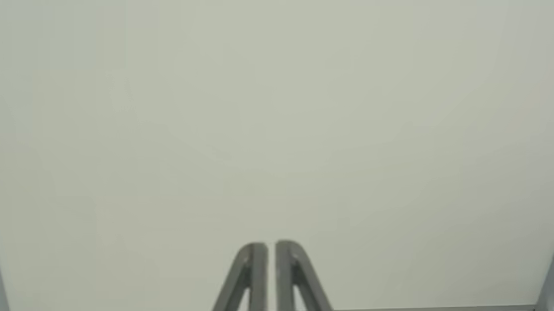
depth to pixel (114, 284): 744 mm.
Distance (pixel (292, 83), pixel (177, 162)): 196 mm.
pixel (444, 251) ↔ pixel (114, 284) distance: 541 mm.
